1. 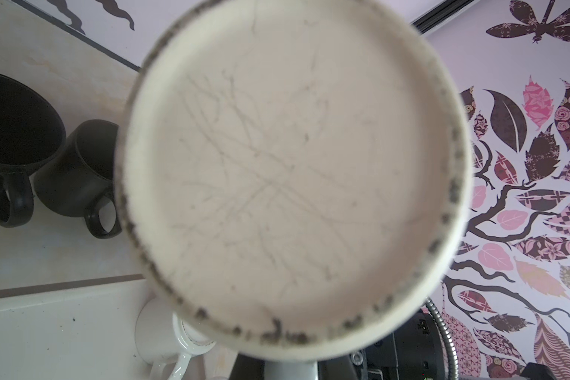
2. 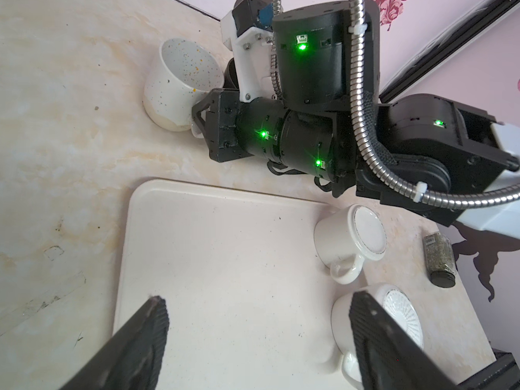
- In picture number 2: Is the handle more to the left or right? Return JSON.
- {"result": "right"}
